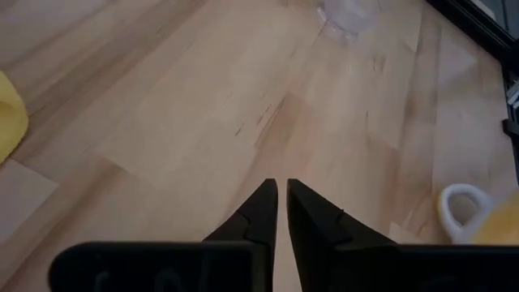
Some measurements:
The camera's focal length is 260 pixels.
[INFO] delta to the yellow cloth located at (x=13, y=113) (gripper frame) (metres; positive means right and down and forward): [-0.146, -0.025, 0.044]
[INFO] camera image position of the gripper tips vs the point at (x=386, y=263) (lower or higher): higher
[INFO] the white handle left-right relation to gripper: right
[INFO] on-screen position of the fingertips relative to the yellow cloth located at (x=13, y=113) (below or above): below
